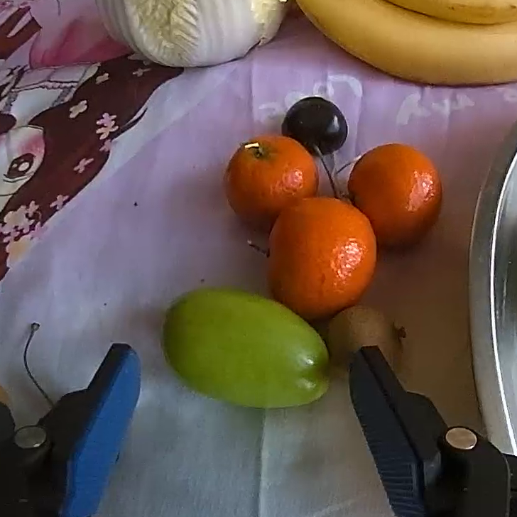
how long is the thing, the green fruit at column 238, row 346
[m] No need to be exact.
Best guess, 0.05 meters.
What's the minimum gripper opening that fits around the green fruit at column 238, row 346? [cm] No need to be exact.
Probably around 3 centimeters.
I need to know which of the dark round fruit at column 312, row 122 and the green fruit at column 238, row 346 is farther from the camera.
That would be the dark round fruit.
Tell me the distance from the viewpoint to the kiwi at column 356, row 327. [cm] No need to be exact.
Approximately 13 centimeters.
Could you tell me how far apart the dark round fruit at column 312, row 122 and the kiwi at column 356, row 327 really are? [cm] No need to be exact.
I'd say 9 centimeters.
